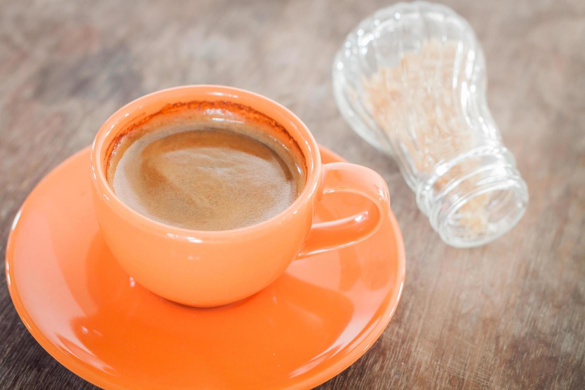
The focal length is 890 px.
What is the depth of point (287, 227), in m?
0.289
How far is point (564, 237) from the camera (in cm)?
38.3
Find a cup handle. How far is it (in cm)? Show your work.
Position in the image: (355, 222)
Opposite edges: (321, 252), (370, 169)
Span in the image = sqrt((370 - 321)^2 + (252 - 169)^2) = 96 px
Actual span: about 3.4 cm
Depth = focal length * actual span / span in the image = 890 * 3.4 / 96 = 31.5 cm
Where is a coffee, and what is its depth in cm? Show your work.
Position in the image: (206, 172)
Opposite edges: (108, 168), (303, 177)
Span in the image = sqrt((303 - 108)^2 + (177 - 168)^2) = 195 px
Actual span: about 7.1 cm
Depth = focal length * actual span / span in the image = 890 * 7.1 / 195 = 32.4 cm
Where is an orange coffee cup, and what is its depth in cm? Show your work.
Position in the image: (229, 249)
Opposite edges: (98, 214), (388, 211)
Span in the image = sqrt((388 - 98)^2 + (214 - 211)^2) = 290 px
Actual span: about 9.7 cm
Depth = focal length * actual span / span in the image = 890 * 9.7 / 290 = 29.8 cm
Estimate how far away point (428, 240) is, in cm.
37.5
